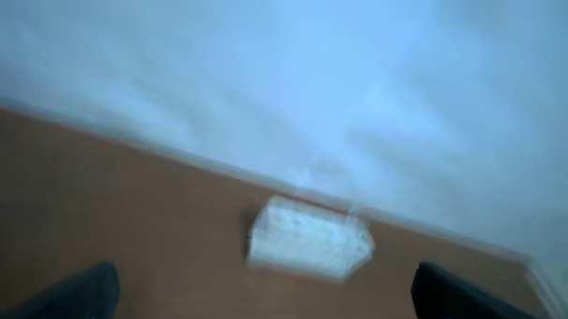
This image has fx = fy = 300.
Which side of the fingers is the white perforated plastic rack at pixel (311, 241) on, and how far over? Reply in plain English.
It's 55 mm right.

Along the line the hand is pointing, how far ahead of the fingertips does the white perforated plastic rack lie? Reply in plain English.
292 mm ahead.

